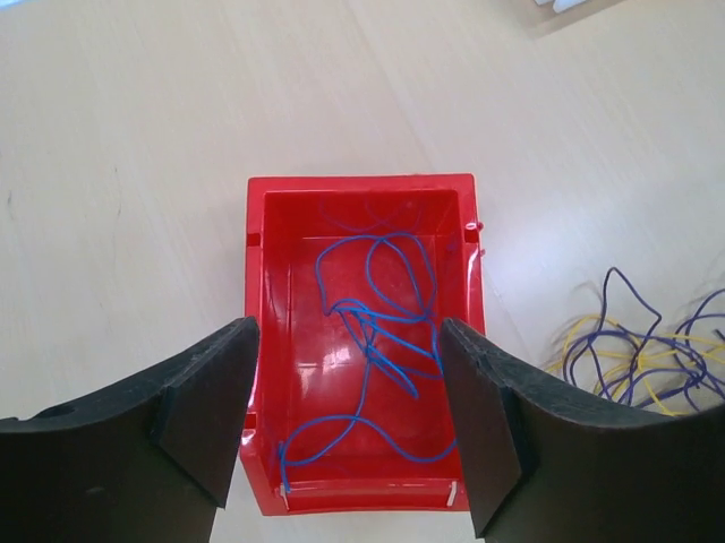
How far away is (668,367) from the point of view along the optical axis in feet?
0.944

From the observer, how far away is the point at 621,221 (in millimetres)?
309

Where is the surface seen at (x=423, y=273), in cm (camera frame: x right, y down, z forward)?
(3.8, -0.3, 29.8)

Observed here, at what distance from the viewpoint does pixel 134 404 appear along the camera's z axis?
7.8cm

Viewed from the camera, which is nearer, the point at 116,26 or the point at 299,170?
the point at 299,170

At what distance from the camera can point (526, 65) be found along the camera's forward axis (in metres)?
0.333

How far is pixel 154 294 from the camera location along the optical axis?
0.978 feet

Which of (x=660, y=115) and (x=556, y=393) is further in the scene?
(x=660, y=115)

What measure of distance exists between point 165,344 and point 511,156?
272 mm

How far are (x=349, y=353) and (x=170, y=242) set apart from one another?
5.73 inches

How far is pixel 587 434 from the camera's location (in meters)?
0.052

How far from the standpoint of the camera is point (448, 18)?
0.342 m

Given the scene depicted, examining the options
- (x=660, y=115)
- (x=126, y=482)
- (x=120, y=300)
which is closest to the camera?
(x=126, y=482)

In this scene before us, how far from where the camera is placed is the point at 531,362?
0.289 metres

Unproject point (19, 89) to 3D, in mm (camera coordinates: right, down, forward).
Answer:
(-260, -141, 329)

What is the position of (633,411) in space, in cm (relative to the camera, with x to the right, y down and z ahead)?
(4.4, 2.2, 7.2)

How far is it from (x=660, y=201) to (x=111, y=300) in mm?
388

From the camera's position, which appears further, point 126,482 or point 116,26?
point 116,26

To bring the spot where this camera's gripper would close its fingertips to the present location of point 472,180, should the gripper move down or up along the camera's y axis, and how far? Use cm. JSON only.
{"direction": "up", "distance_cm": 6.7}

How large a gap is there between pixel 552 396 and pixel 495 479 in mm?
22

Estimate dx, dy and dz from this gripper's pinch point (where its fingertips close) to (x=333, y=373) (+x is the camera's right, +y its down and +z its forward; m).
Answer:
(-0.015, 0.046, 0.136)

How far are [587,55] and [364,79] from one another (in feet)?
0.564

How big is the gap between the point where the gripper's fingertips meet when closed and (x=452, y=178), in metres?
0.118

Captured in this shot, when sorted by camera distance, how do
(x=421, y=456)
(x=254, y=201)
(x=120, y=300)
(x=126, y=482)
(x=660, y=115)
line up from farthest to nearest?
1. (x=660, y=115)
2. (x=120, y=300)
3. (x=421, y=456)
4. (x=254, y=201)
5. (x=126, y=482)

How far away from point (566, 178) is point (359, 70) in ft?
0.564

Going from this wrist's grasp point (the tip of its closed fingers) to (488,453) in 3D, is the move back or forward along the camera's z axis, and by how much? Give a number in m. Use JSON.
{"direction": "back", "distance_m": 0.055}

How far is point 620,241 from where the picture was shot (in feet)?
1.002
